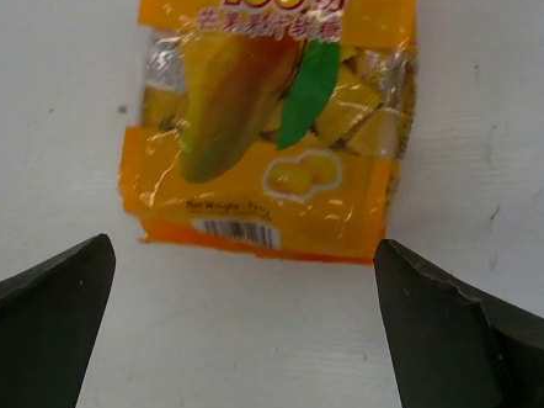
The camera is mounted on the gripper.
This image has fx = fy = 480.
Q: Distance from the jaw tips to the yellow candy packet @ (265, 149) along the approach axis? Roughly is fine.
A: Around 3 in.
